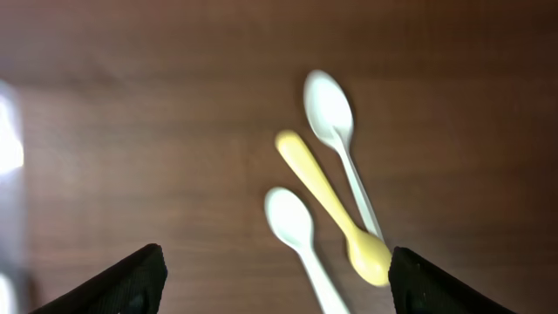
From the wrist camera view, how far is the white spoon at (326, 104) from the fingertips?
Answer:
17.2 cm
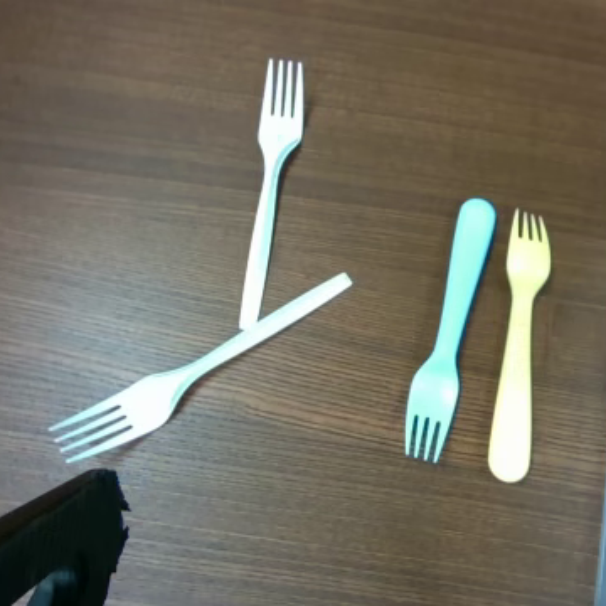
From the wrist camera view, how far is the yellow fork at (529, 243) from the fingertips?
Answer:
25.4 cm
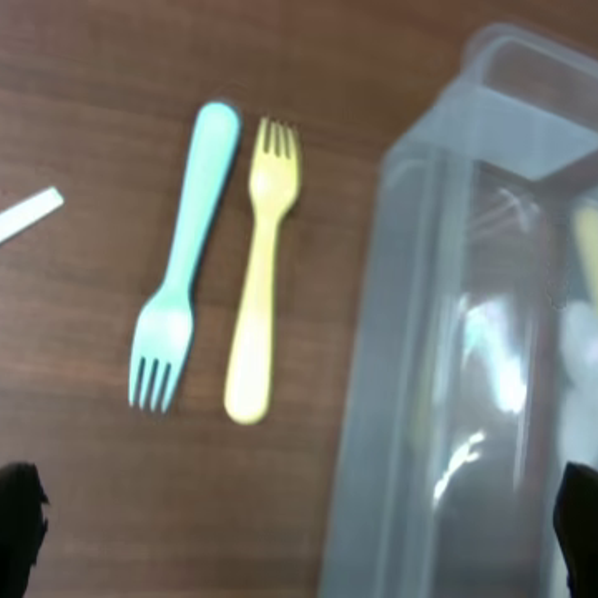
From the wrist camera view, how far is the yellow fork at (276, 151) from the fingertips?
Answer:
22.7 cm
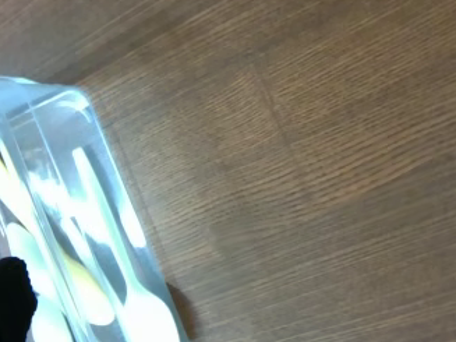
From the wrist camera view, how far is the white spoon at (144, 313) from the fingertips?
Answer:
23.8 cm
